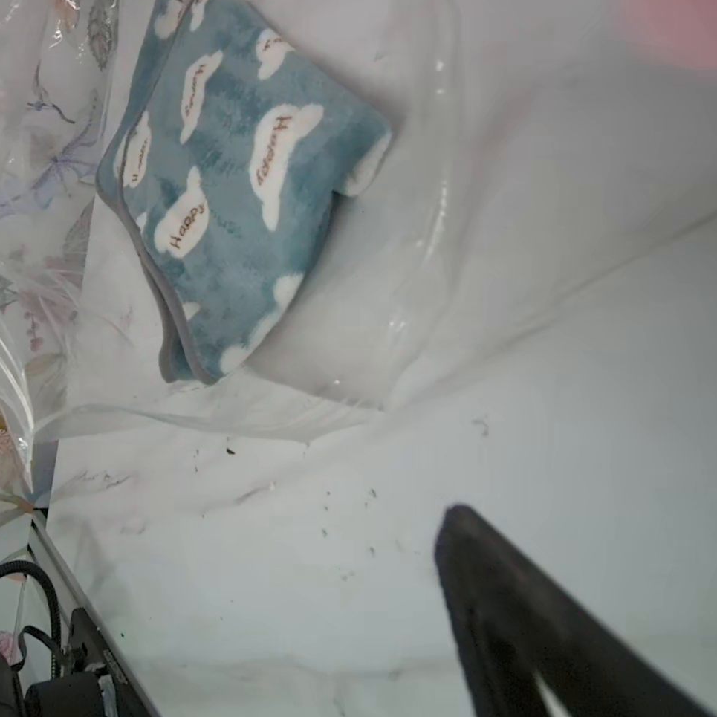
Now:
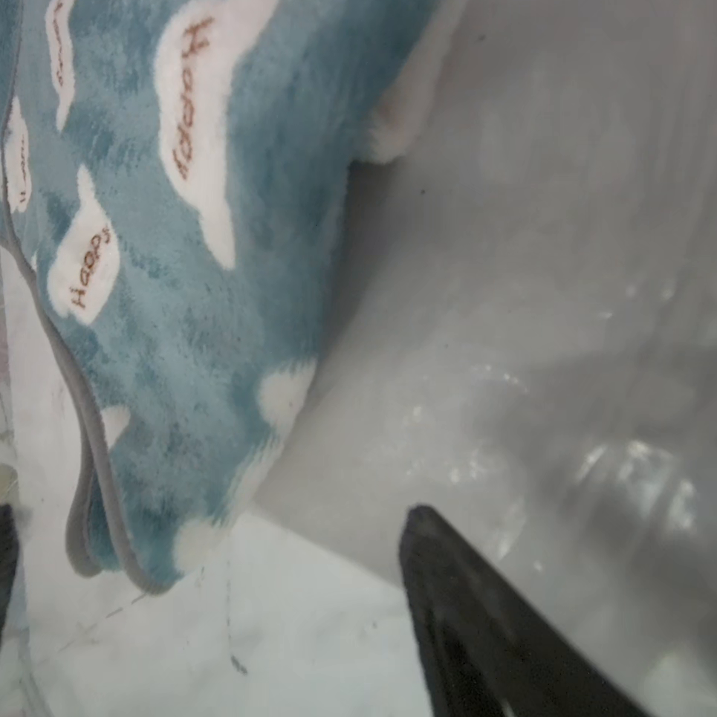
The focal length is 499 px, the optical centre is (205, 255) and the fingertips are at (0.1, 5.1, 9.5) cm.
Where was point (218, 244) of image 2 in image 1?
[269, 218]
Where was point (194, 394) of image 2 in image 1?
[241, 291]
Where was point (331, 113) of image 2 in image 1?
[330, 170]
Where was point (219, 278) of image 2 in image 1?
[266, 234]
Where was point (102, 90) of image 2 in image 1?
[219, 128]
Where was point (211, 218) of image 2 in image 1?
[269, 205]
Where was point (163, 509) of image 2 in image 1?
[217, 343]
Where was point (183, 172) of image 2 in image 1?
[259, 181]
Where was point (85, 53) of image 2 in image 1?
[212, 104]
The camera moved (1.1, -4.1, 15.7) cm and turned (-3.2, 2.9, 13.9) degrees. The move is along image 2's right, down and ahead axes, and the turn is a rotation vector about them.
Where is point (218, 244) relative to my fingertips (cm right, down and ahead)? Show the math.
In image 1: (269, 218)
Lens distortion: small, but non-square pixels can throw off triangulation
Estimated depth ≈ 13.1 cm
Right of the camera = (x - centre x) · depth / focal length = (218 - 205) · 13.1 / 499 = 0.3 cm
Down from the camera = (y - centre y) · depth / focal length = (244 - 255) · 13.1 / 499 = -0.3 cm
Offset = (right, down, depth) - fingertips = (0.3, -0.3, 13.1) - (0.1, 5.1, 9.5) = (0.2, -5.4, 3.6) cm
Is that point where the fingertips would close? no
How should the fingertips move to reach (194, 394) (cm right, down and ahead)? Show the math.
In image 1: (241, 291)
Lens distortion: small
Corrected for the turn = (241, 291) rotated by (3.2, -2.9, -13.9) degrees = (220, 257)
Shift in y = 257 - 394 = -137 px
Pixels from centre = 257 - 255 = 2 px
Depth = (focal length · move down - pixels from centre · move ahead) / shift = (499 · (-4.1) - 2 · 15.7) / (-137) = (-2045.9 - 31.4) / (-137) = -2077.3 / (-137) = 15.2 cm
Right of the camera ≈ -0.3 cm
Down from the camera ≈ 3.9 cm
Offset = (right, down, depth) - fingertips = (-0.3, 3.9, 15.2) - (0.1, 5.1, 9.5) = (-0.4, -1.2, 5.7) cm
Is that point where the fingertips would close? no
